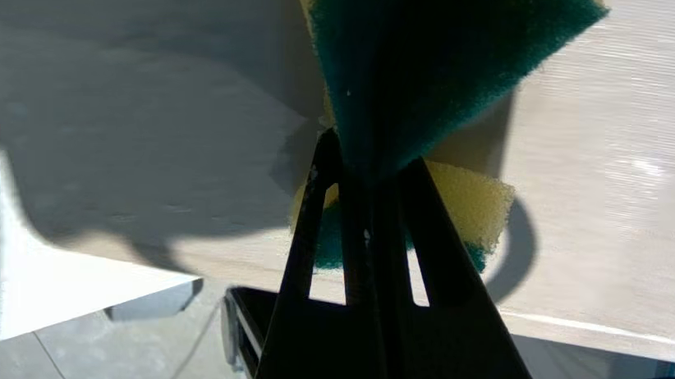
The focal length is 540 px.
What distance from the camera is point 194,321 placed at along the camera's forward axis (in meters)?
1.374

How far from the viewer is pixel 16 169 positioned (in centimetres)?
22.6

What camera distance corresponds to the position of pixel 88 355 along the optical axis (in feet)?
4.330

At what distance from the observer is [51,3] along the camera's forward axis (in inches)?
7.57

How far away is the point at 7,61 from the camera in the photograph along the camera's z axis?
202 mm

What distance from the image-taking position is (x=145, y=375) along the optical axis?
140.2 centimetres

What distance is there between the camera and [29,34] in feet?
0.650

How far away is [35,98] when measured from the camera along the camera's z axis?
21.0 centimetres
